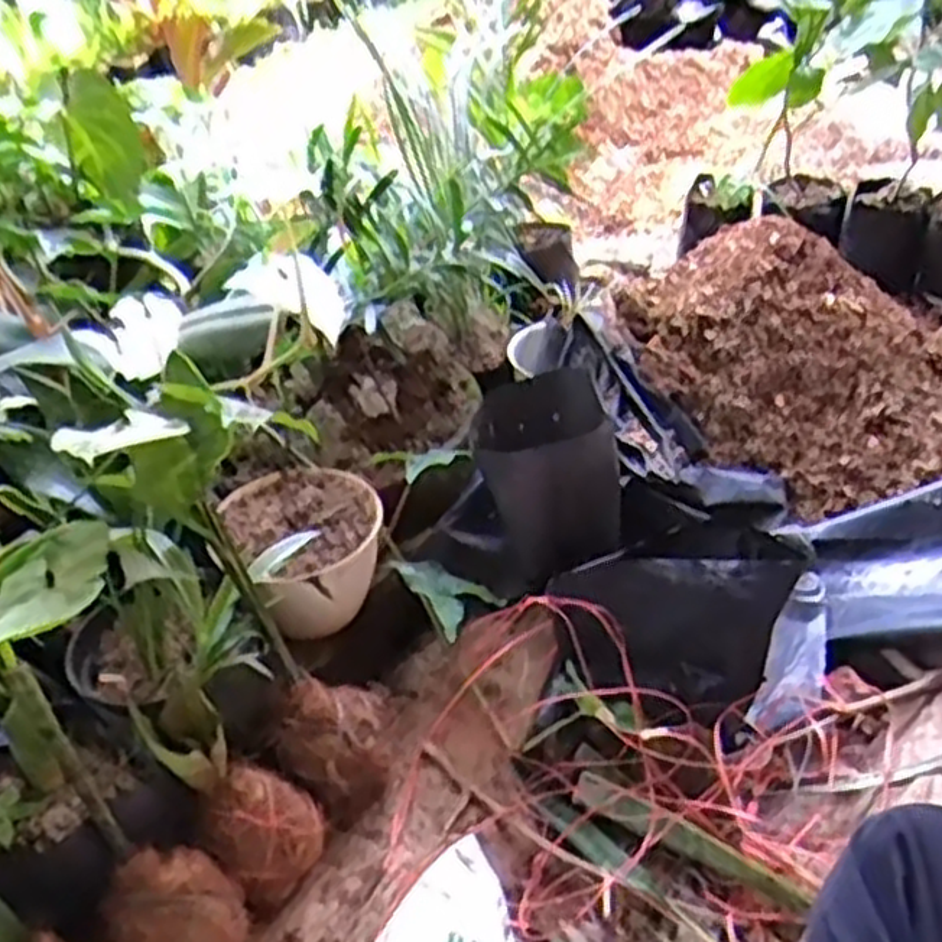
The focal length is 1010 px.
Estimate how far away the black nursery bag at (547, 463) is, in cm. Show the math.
Edge pixels: (512, 381), (586, 562)
Real size ~ 19.3 cm
Size in pixels = sqrt((586 - 512)**2 + (562 - 381)**2) = 196 px
Depth = focal length * real size / size in pixels = 1010 * 19.3 / 196 = 99.5 cm
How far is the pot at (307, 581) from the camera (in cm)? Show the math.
Edge pixels: (300, 468), (300, 641)
Real size ~ 15.7 cm
Size in pixels = 641 - 468 = 173 px
Depth = focal length * real size / size in pixels = 1010 * 15.7 / 173 = 91.7 cm
